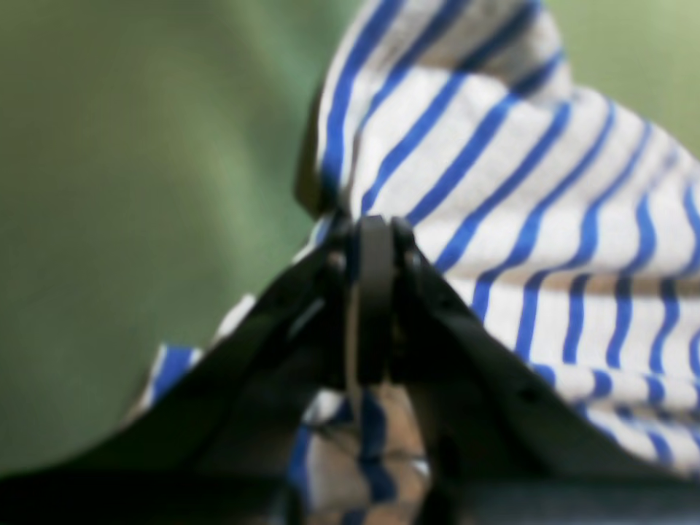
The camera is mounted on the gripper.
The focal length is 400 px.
[INFO] which nearer the spot at [482, 200] or the spot at [347, 259]: spot at [347, 259]
[INFO] the spot at [52, 146] depth estimate (metres): 0.113
[INFO] the spot at [482, 200] → the spot at [305, 192] length (metres): 0.061
[INFO] true distance the spot at [138, 317] to the spot at [347, 259] (metres): 0.059
[INFO] point-to-point distance the spot at [605, 360]–the spot at [52, 146] (metres): 0.197
[INFO] the spot at [605, 360] camera range (metres): 0.147
